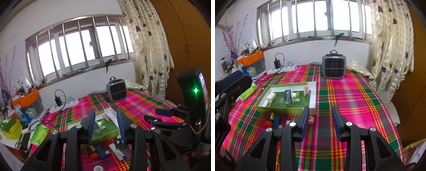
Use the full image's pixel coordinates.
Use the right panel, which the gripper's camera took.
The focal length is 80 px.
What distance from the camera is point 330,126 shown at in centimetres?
21.2

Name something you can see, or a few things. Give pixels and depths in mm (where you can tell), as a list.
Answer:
- curtain (391, 46)
- grey heater (334, 66): 373 mm
- white charger (271, 97): 295 mm
- pink clip (306, 90): 325 mm
- green-and-white spool (296, 94): 299 mm
- pink case (311, 119): 214 mm

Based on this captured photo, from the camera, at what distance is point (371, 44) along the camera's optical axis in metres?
0.51

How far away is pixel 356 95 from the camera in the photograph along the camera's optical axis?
305 mm

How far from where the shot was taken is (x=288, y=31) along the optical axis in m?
0.56

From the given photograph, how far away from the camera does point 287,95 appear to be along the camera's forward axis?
0.968 feet

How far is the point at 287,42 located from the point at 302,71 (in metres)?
0.31

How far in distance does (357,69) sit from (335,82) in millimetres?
214

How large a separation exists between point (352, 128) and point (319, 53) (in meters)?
0.62

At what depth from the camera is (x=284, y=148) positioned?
0.141ft

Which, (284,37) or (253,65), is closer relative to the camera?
(253,65)

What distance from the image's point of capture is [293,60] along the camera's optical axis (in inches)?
25.36

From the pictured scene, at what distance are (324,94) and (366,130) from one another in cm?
25.9

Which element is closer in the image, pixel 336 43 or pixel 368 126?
pixel 368 126

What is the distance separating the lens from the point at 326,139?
179 millimetres

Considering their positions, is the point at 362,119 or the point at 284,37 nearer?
the point at 362,119

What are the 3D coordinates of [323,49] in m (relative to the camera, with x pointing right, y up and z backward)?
(0.026, 0.302, -0.582)

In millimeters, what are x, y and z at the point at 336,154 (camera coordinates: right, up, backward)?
(40, -156, -142)
